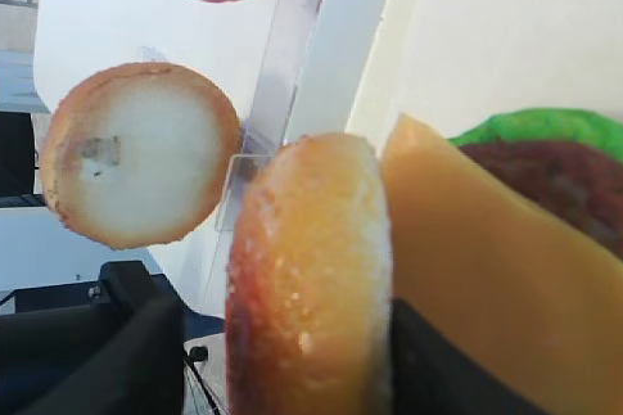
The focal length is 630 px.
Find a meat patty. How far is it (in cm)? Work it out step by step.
Position in the image: (576, 180)
Edge pixels: (572, 226), (616, 160)
Size in pixels = √((616 - 572)² + (226 - 160)²) = 79 px
Physical size ≈ 1.8 cm
Distance from the camera = focal length · physical size / size in pixels = 630 · 1.8 / 79 = 14.4 cm
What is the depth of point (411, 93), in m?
0.236
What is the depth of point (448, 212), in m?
0.157
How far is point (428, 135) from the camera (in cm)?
16.4
